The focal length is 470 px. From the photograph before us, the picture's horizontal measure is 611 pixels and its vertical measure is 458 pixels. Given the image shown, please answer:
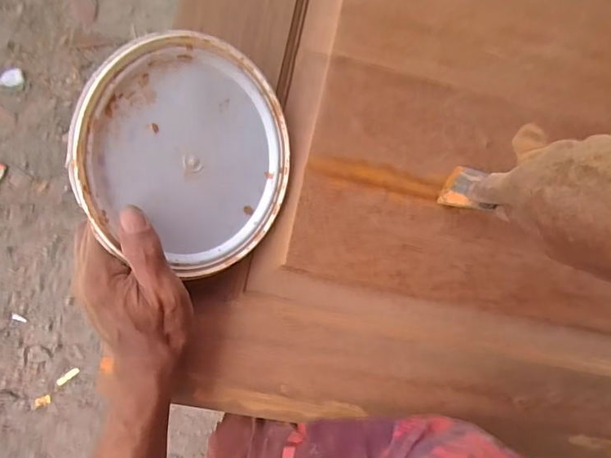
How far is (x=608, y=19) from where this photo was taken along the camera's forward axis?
464mm

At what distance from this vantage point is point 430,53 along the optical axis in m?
0.429

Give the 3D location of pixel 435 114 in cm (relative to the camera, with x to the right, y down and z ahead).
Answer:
(11.6, -10.4, 43.7)

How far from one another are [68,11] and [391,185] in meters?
1.034

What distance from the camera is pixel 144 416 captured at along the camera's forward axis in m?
0.324

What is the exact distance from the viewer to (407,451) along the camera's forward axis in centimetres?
35.3

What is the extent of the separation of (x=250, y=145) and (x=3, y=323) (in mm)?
1030

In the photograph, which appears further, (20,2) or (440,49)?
(20,2)

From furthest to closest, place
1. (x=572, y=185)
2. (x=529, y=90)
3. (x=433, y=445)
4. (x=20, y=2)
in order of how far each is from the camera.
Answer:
(x=20, y=2) > (x=529, y=90) > (x=433, y=445) > (x=572, y=185)

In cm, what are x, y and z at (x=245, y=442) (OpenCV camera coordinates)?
(-5.5, 19.5, 42.4)

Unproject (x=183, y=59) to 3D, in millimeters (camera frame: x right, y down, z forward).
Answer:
(-88, -123, 332)

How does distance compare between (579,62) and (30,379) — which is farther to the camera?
(30,379)

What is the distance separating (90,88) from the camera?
29.1 centimetres

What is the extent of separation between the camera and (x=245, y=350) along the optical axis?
0.409m

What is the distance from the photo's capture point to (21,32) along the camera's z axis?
1.062 metres

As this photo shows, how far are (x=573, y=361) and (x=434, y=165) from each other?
0.786 feet

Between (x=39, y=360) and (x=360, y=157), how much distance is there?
105.4 cm

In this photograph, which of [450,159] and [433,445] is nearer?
[433,445]

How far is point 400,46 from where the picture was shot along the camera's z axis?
0.423m

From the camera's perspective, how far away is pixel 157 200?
33.8 cm

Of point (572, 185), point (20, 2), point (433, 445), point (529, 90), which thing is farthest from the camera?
point (20, 2)

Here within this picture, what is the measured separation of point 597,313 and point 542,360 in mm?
76

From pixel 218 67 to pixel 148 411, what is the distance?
0.259 metres
